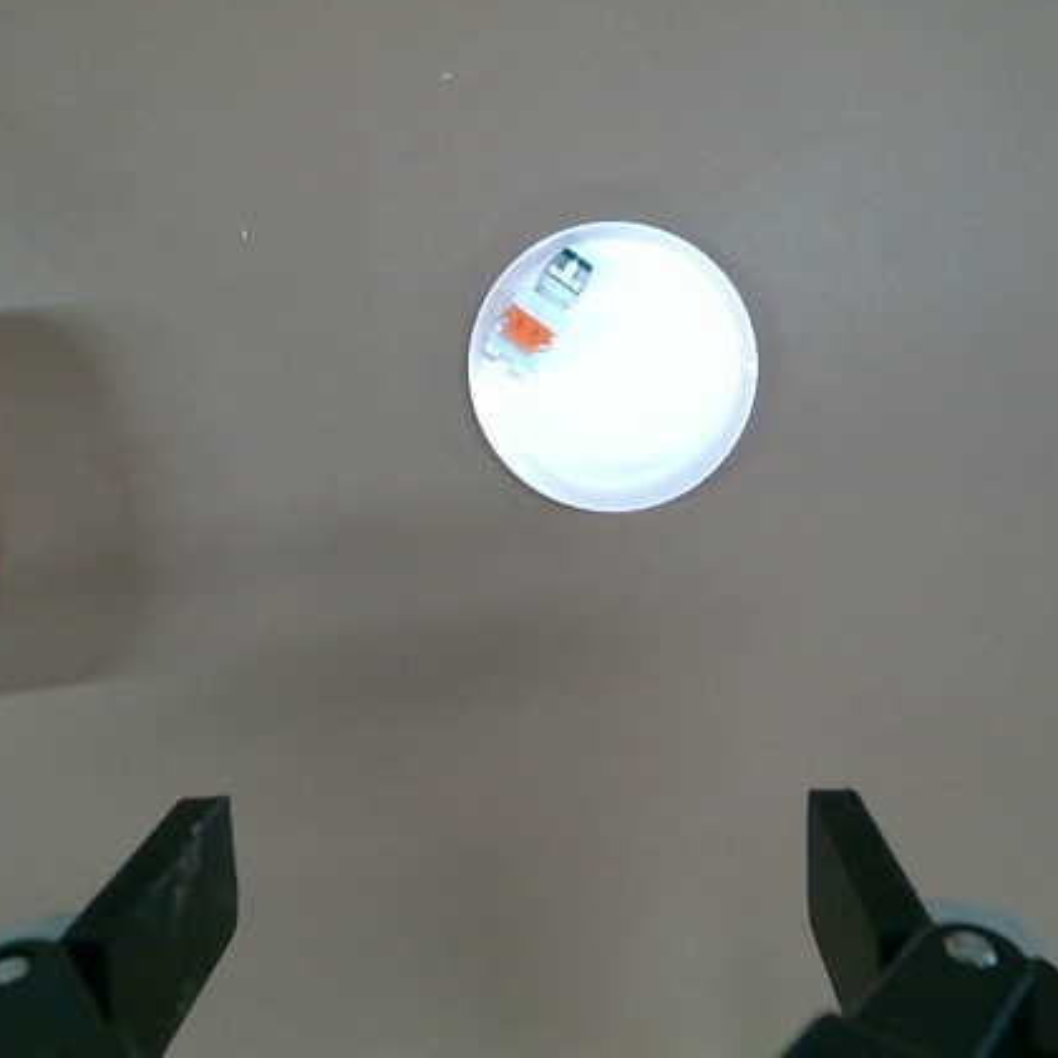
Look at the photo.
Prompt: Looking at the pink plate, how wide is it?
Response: approximately 0.186 m

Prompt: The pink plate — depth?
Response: approximately 0.637 m

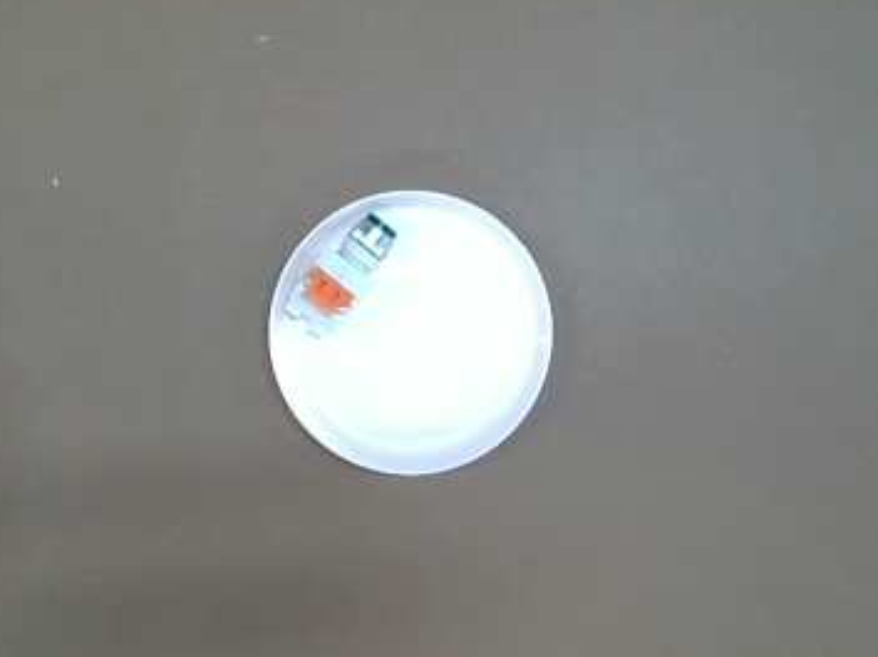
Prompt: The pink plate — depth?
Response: approximately 0.640 m

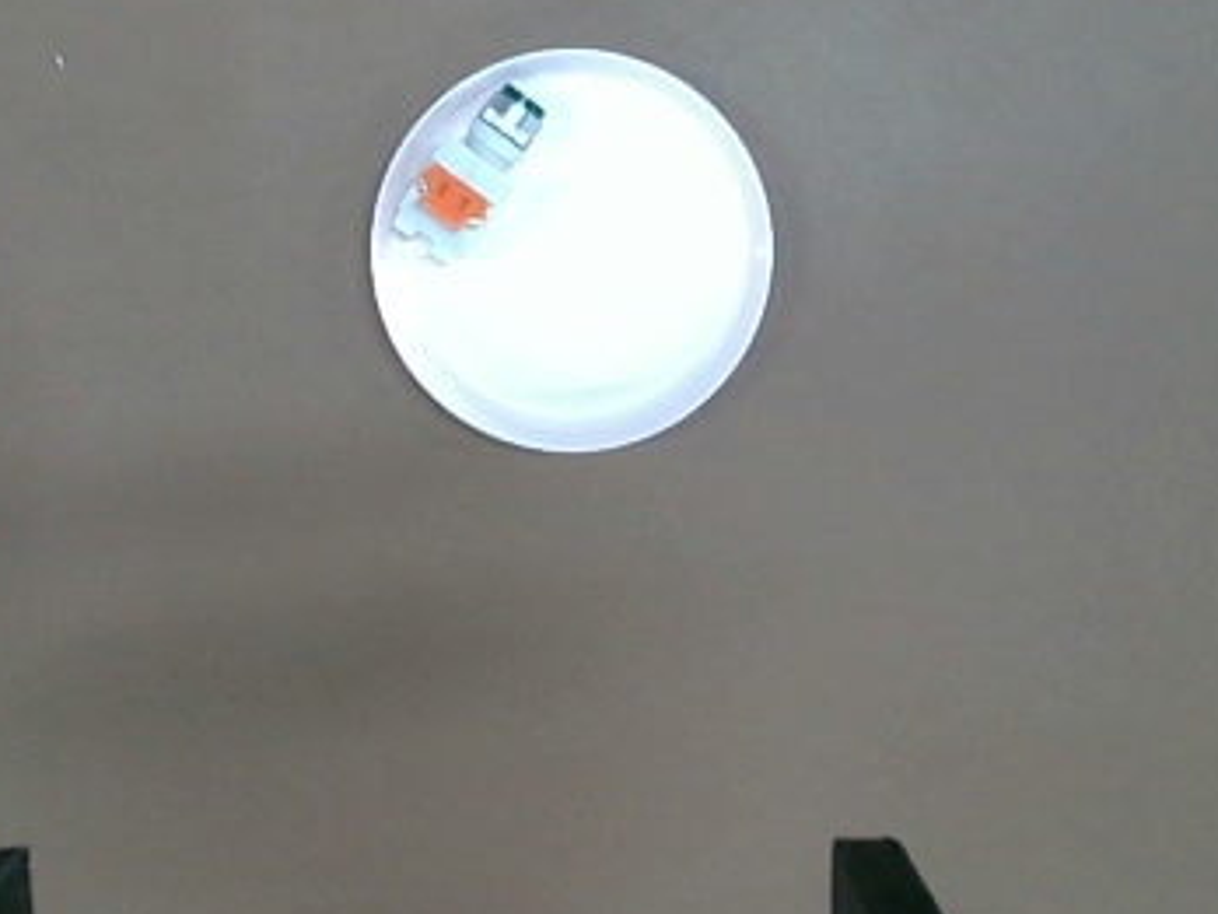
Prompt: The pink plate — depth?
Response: approximately 0.639 m

